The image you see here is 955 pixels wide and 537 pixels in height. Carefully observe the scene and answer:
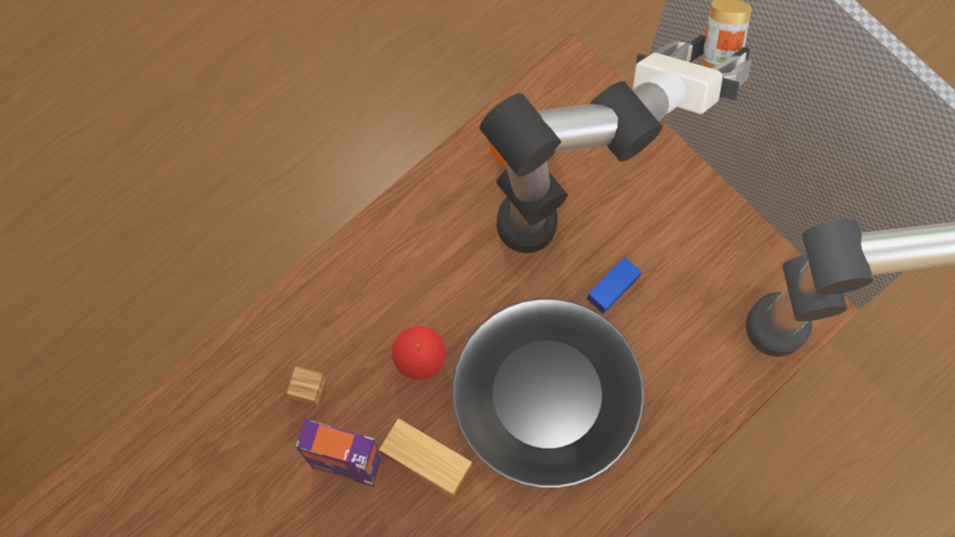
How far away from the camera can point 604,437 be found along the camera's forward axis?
1.623 metres

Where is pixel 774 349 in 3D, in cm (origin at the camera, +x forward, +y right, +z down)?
(163.6, 37.4, 10.2)

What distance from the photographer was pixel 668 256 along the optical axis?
170.4 centimetres

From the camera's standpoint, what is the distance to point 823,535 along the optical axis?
240.9 cm

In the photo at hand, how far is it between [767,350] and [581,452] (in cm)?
27.0

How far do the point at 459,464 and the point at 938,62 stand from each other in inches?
63.81

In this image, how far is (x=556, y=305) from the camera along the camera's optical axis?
1.662 m

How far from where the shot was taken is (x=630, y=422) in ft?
5.316

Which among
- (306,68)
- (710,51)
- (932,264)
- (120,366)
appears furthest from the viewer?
(306,68)

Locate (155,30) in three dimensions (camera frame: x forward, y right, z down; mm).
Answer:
(2687, -665, -491)

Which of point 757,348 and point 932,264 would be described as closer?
point 932,264

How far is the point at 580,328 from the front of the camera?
1661 millimetres

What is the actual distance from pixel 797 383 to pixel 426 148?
86.3 cm

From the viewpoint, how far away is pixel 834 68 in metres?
1.814

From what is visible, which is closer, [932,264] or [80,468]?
[932,264]

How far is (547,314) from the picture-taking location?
5.456 ft

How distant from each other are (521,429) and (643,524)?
0.863m
